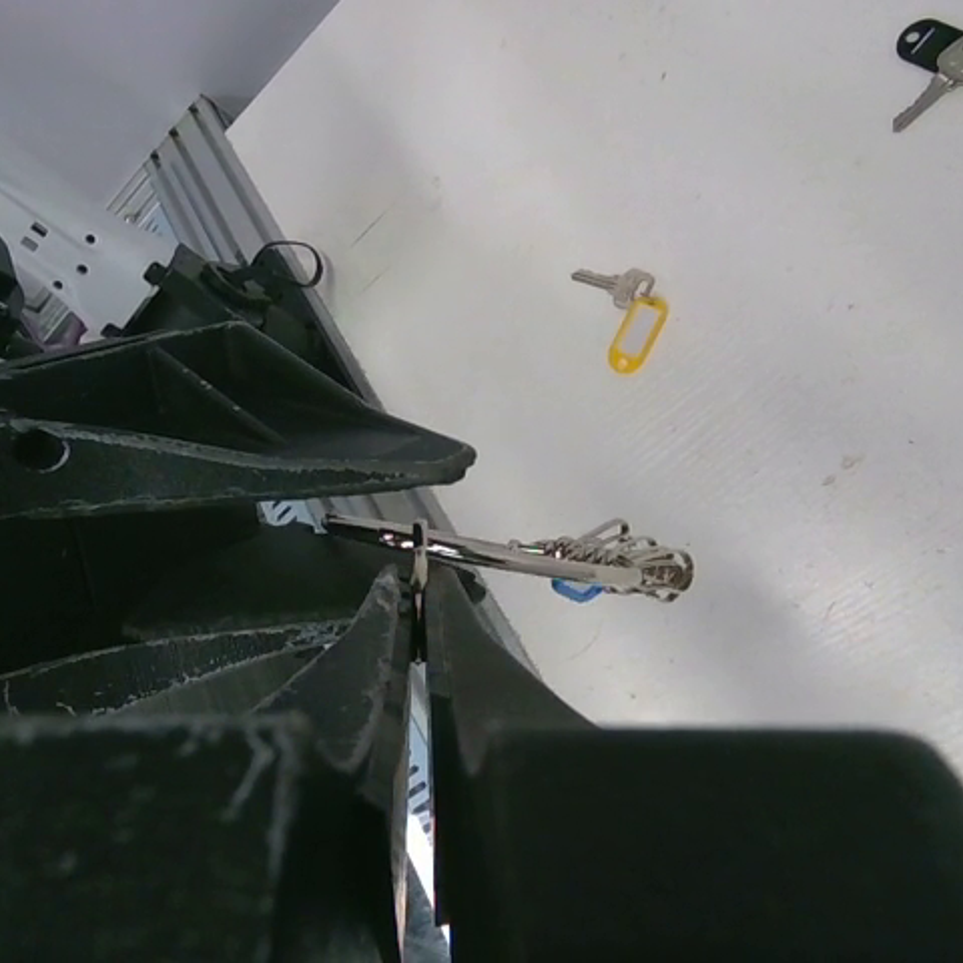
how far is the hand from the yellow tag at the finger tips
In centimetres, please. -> 34.6 centimeters.
